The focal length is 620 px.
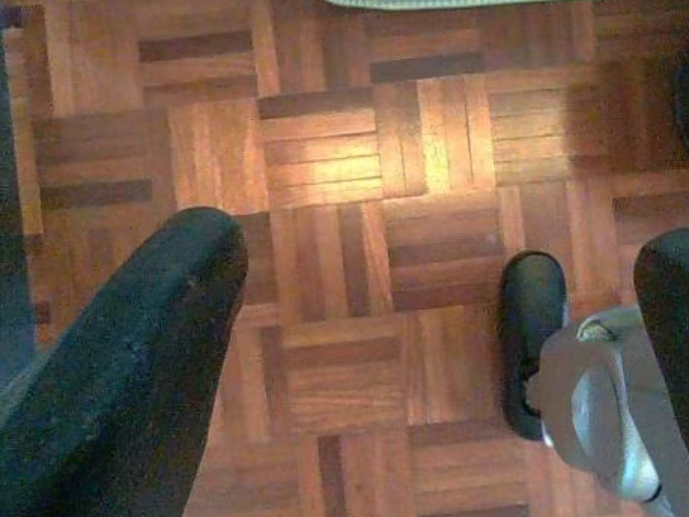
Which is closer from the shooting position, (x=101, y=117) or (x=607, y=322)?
(x=607, y=322)

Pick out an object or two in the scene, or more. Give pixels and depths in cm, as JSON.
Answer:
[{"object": "wood parquet floor", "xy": [351, 266], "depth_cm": 64.8}]

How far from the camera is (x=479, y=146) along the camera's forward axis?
630mm

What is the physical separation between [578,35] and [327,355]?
0.431 m

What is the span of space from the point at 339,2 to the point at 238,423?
450 mm

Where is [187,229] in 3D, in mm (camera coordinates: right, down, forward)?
(-23, -4, 92)

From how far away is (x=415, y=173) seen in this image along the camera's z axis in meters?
0.638

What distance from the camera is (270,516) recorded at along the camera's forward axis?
664 mm

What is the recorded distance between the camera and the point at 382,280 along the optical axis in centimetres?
64.7

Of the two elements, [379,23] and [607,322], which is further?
[379,23]

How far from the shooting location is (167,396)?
2.79 inches

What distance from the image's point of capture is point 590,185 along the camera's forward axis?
0.620 meters

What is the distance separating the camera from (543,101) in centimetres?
61.9

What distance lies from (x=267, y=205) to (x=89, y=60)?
247mm

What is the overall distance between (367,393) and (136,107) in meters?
0.392

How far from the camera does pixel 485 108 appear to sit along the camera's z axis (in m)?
0.624

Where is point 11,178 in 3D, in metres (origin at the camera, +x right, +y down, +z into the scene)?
(-0.355, -0.087, 0.670)

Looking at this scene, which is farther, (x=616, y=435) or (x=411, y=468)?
(x=411, y=468)
